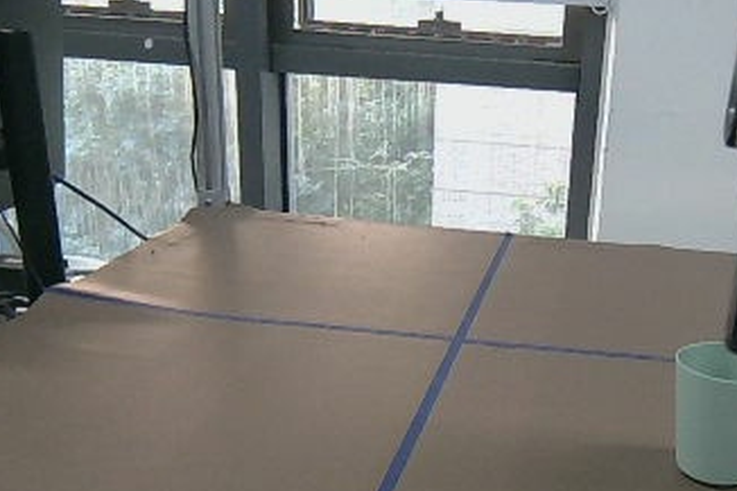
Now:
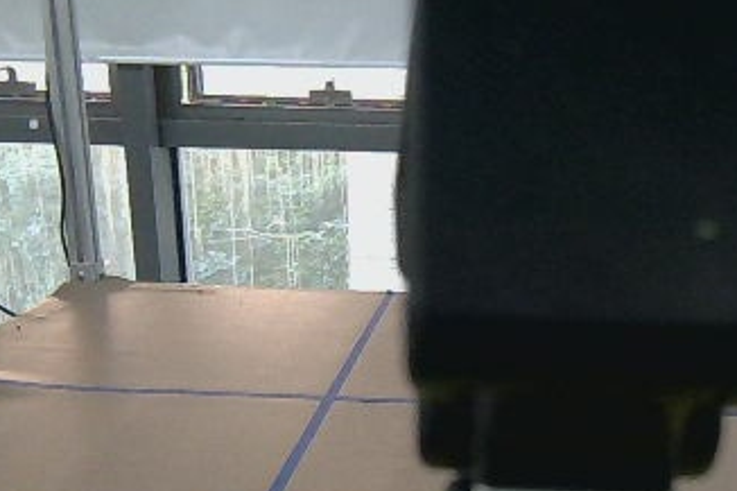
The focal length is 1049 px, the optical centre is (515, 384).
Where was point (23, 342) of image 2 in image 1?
[158, 267]
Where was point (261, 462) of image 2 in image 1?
[397, 401]
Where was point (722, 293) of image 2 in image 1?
moved
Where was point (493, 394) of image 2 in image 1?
moved
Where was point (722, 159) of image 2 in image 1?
moved
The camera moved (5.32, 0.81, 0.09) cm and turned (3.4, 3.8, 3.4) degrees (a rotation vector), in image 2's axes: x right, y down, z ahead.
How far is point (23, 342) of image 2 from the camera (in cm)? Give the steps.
Same point in image 1: (158, 267)
Lens distortion: small
Without the rotation = (158, 267) rotated by (-3.4, -3.8, -3.4) degrees = (76, 351)
Shift in x = 76 - 23 = 53 px
Pixels from centre = 76 - 515 = -439 px
Depth = (focal length * move right - pixels from centre * move ahead) / shift = (1049 * 5.32 - (-439) * 0.09) / 53 = (5580.68 - (-39.51)) / 53 = 5620.19 / 53 = 106.0 cm
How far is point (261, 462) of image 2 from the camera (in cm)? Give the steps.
Same point in image 1: (397, 401)
Lens distortion: small
Without the rotation = (397, 401) rotated by (-3.4, -3.8, -3.4) degrees = (329, 473)
Shift in x = 329 - 261 = 68 px
Pixels from centre = 329 - 515 = -186 px
Depth = (focal length * move right - pixels from centre * move ahead) / shift = (1049 * 5.32 - (-186) * 0.09) / 68 = (5580.68 - (-16.74)) / 68 = 5597.42 / 68 = 82.3 cm
